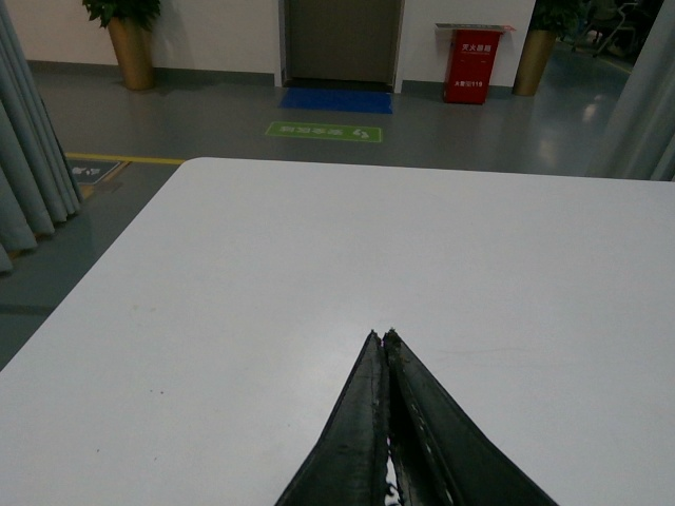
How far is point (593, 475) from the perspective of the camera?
0.26m

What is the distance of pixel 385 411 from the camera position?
0.245 ft

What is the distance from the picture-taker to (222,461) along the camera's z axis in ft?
0.83

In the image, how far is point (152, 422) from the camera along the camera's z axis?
10.90 inches

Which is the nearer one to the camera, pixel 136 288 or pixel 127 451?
pixel 127 451

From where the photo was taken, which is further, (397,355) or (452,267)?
(452,267)

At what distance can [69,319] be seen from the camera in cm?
35.6

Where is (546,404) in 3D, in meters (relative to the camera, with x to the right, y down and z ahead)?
(0.150, 0.104, 0.299)

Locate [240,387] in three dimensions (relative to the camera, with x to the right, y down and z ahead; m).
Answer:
(-0.069, 0.092, 0.302)

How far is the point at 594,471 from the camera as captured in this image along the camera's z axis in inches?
10.16

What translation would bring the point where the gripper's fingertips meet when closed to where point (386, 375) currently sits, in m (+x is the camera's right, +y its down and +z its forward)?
(0.001, 0.001, -0.020)

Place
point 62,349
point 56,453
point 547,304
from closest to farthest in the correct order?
point 56,453 → point 62,349 → point 547,304

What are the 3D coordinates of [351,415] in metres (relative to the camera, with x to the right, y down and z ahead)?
(0.002, 0.026, 0.070)

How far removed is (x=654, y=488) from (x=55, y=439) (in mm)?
371

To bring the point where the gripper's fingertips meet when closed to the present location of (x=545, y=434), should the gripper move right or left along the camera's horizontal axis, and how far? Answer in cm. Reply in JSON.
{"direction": "right", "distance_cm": 13.0}

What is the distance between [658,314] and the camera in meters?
0.39

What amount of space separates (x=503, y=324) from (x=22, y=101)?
5.131 feet

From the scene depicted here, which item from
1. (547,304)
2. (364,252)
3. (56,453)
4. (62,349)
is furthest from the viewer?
(364,252)

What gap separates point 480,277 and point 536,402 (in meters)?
0.15

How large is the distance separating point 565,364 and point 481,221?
233 millimetres

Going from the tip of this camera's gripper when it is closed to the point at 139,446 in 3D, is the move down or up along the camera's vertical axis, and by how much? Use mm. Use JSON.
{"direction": "down", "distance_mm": 96}

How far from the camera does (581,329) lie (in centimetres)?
36.7

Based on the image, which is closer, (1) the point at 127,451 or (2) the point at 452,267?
(1) the point at 127,451

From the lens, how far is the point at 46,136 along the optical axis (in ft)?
4.66

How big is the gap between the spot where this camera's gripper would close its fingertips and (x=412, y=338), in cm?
25.9

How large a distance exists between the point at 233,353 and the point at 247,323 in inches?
1.43

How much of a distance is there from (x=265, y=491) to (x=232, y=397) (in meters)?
0.07
